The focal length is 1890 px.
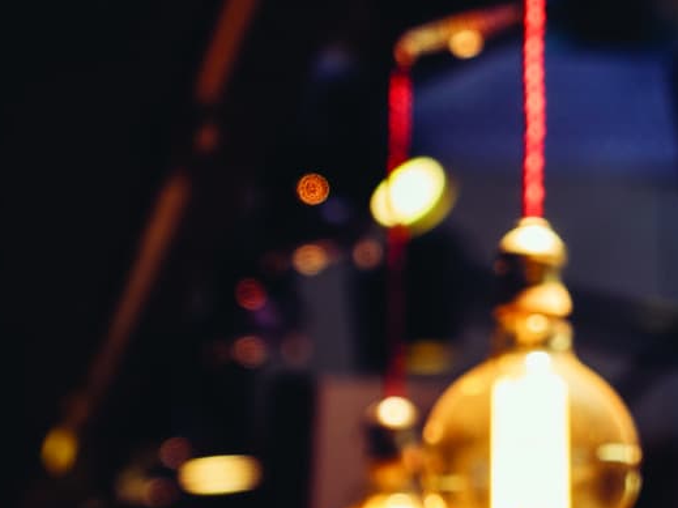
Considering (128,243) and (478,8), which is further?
(128,243)

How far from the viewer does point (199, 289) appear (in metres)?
4.75

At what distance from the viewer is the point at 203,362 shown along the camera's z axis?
16.8 ft

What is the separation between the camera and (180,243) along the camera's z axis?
3798mm

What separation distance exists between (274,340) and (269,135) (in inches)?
88.0

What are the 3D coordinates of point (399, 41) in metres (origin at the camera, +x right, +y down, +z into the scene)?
(0.09, -0.32, 2.88)

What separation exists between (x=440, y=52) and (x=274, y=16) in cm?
40

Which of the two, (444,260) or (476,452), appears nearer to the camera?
(476,452)

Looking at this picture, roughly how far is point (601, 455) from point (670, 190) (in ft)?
19.2

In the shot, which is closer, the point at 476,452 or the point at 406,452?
the point at 476,452

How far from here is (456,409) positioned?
210cm

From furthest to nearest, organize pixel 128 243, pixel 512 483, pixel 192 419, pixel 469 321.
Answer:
pixel 469 321
pixel 192 419
pixel 128 243
pixel 512 483

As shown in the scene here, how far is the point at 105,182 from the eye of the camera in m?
3.54

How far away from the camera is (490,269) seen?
21.6ft

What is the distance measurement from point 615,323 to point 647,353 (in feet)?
1.66

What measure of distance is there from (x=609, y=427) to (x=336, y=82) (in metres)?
1.94

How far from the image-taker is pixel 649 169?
25.4ft

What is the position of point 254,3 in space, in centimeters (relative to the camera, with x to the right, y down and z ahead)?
(-12, -35, 269)

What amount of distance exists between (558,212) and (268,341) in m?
2.72

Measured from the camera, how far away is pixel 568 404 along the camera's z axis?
2040 mm

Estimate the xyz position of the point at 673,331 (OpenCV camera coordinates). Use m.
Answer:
(1.03, 0.24, 5.80)

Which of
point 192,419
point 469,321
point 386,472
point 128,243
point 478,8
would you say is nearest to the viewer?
point 478,8

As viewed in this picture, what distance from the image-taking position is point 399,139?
346 cm
